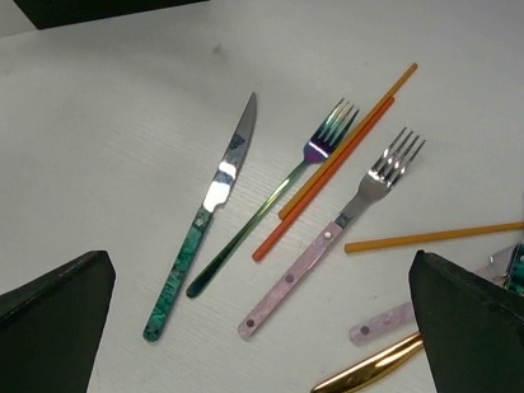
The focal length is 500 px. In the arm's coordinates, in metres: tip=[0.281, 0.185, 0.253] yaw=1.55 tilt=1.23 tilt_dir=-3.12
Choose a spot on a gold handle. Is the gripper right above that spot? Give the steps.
Gold handle: at (377, 366)
Where the gripper would land: (303, 340)
Error right in the image ≈ 0.053 m
Error up in the image ≈ -0.020 m
Image right, in the arm's axes = (cos(yaw), sin(yaw)) = (cos(1.55), sin(1.55)) = (0.021, 1.000)
Image up, in the arm's axes = (-sin(yaw), cos(yaw)) = (-1.000, 0.021)
Move = error right * image right + error up * image up = 0.053 * (0.021, 1.000) + (-0.020) * (-1.000, 0.021) = (0.021, 0.053) m
New position = tip + move = (0.281, 0.185) + (0.021, 0.053) = (0.302, 0.238) m
Length of the move = sqrt(0.021^2 + 0.053^2) = 0.057 m
Lined up (within 0.02 m)? 0.057 >= 0.02, so no
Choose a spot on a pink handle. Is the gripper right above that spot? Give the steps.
Pink handle: at (383, 326)
Where the gripper would land: (303, 340)
Error right in the image ≈ 0.060 m
Error up in the image ≈ 0.008 m
Image right, in the arm's axes = (cos(yaw), sin(yaw)) = (cos(1.55), sin(1.55)) = (0.021, 1.000)
Image up, in the arm's axes = (-sin(yaw), cos(yaw)) = (-1.000, 0.021)
Move = error right * image right + error up * image up = 0.060 * (0.021, 1.000) + 0.008 * (-1.000, 0.021) = (-0.007, 0.060) m
New position = tip + move = (0.281, 0.185) + (-0.007, 0.060) = (0.274, 0.245) m
Length of the move = sqrt((-0.007)^2 + 0.060^2) = 0.060 m
Lined up (within 0.02 m)? 0.060 >= 0.02, so no
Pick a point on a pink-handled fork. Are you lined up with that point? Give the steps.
Pink-handled fork: at (326, 239)
Where the gripper would land: (303, 340)
Error right in the image ≈ 0.021 m
Error up in the image ≈ 0.075 m
Image right, in the arm's axes = (cos(yaw), sin(yaw)) = (cos(1.55), sin(1.55)) = (0.021, 1.000)
Image up, in the arm's axes = (-sin(yaw), cos(yaw)) = (-1.000, 0.021)
Move = error right * image right + error up * image up = 0.021 * (0.021, 1.000) + 0.075 * (-1.000, 0.021) = (-0.075, 0.023) m
New position = tip + move = (0.281, 0.185) + (-0.075, 0.023) = (0.206, 0.208) m
Length of the move = sqrt((-0.075)^2 + 0.023^2) = 0.078 m
Lined up (within 0.02 m)? 0.078 >= 0.02, so no
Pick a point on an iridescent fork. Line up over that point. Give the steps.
Iridescent fork: at (275, 201)
Where the gripper would land: (303, 340)
Error right in the image ≈ -0.019 m
Error up in the image ≈ 0.113 m
Image right, in the arm's axes = (cos(yaw), sin(yaw)) = (cos(1.55), sin(1.55)) = (0.021, 1.000)
Image up, in the arm's axes = (-sin(yaw), cos(yaw)) = (-1.000, 0.021)
Move = error right * image right + error up * image up = -0.019 * (0.021, 1.000) + 0.113 * (-1.000, 0.021) = (-0.113, -0.017) m
New position = tip + move = (0.281, 0.185) + (-0.113, -0.017) = (0.168, 0.168) m
Length of the move = sqrt((-0.113)^2 + (-0.017)^2) = 0.114 m
Lined up to begin with (within 0.02 m)? 0.114 >= 0.02, so no
